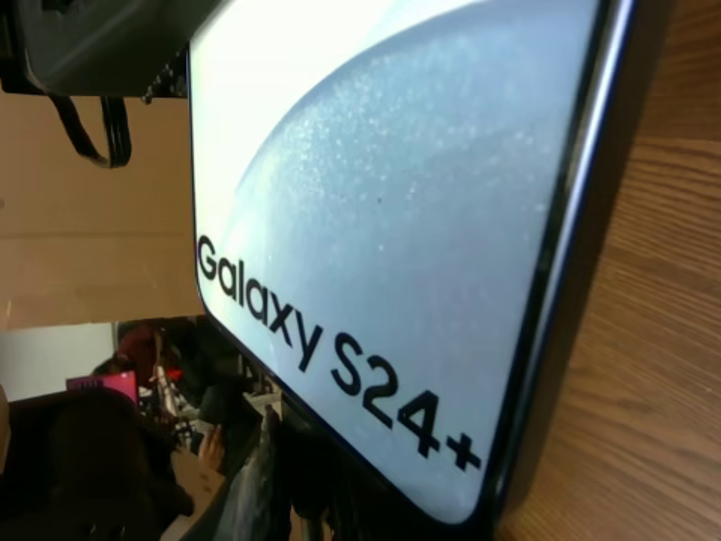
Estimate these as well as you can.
Q1. on the wrist cam picture how far up or down is the phone from where the fingers aim
(1) 6.4 cm up (2) 6.4 cm down
A1. 1

Q2. How far to the left or right of where the gripper is pointing is the phone?
A2. 0.9 cm right.

